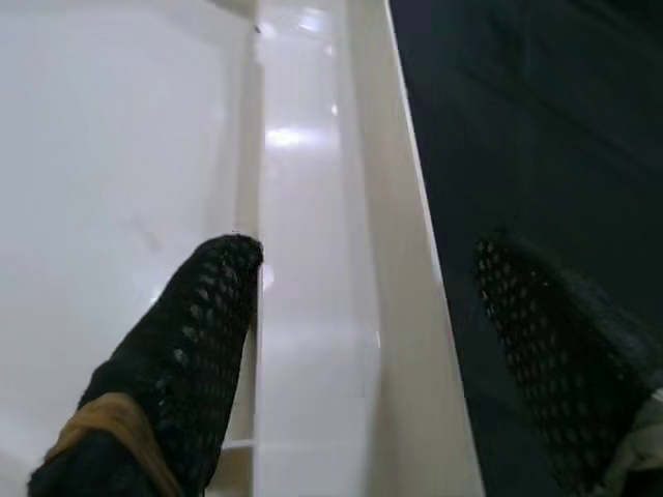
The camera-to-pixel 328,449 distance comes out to 10 centimetres.
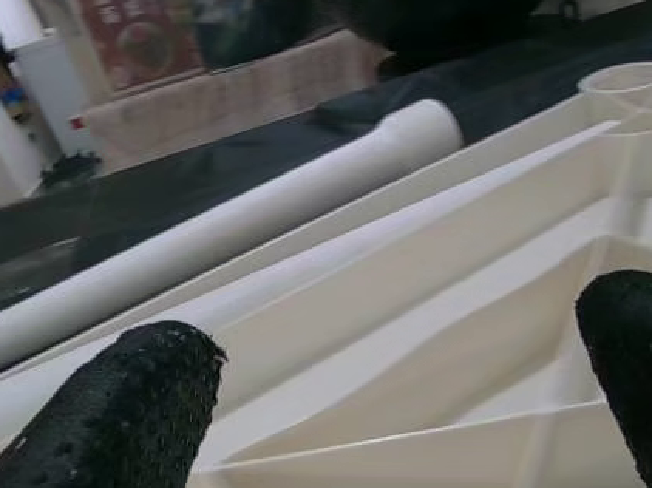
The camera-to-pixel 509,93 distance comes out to 50 centimetres.
